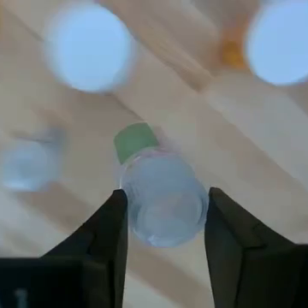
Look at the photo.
Estimate the camera's range to the point at (15,65). Use a full sentence. From the viewpoint of this photo, the point at (15,65) is 21.4 cm away.
Compute the depth of the point at (166,72) in camera coordinates. Use a full sentence. The point at (166,72) lies at roughly 22.3 cm from the camera.
Between the point at (202,41) and the point at (96,16), what's closest to the camera? Use a full sentence. In this photo, of the point at (202,41) and the point at (96,16), the one closer to the camera is the point at (96,16).
Tell me the distance from the viewpoint to the point at (84,271). Use a full sentence. The image puts the point at (84,271) at a depth of 4.1 cm.
